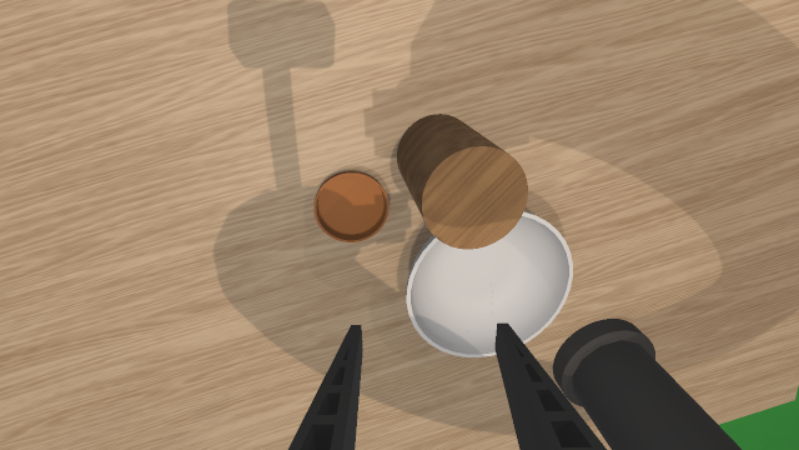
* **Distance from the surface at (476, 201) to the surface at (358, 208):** 106 millimeters
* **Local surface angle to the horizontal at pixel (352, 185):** 0 degrees
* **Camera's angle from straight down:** 26 degrees
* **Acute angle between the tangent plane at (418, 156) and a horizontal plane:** 90 degrees
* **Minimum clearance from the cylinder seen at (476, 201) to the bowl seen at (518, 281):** 8 millimeters
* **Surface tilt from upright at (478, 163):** 90 degrees
